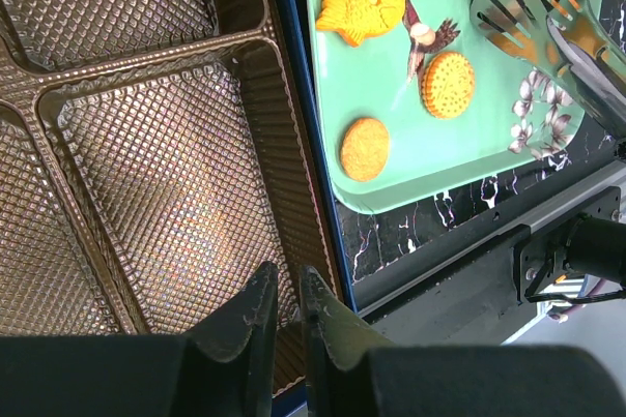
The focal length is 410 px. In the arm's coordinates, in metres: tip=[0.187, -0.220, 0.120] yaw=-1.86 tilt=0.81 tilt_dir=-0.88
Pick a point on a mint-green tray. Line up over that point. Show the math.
Mint-green tray: pixel (437, 155)
Going straight down, the gripper lands at: (211, 222)
Gap right in the image ≈ 0.194 m
Gap up in the image ≈ 0.032 m
Image right, in the arm's axes = (cos(yaw), sin(yaw)) = (cos(-1.86), sin(-1.86)) = (-0.285, -0.958)
Image up, in the arm's axes = (-sin(yaw), cos(yaw)) = (0.958, -0.285)
Move = gap right × image right + gap up × image up = 0.194 × (-0.285, -0.958) + 0.032 × (0.958, -0.285) = (-0.025, -0.195) m
New position = tip + move = (0.187, -0.220) + (-0.025, -0.195) = (0.162, -0.415) m
Distance to move = √((-0.025)² + (-0.195)²) = 0.197 m
Lined up before moving (within 0.02 m)? 0.197 ≥ 0.02, so no
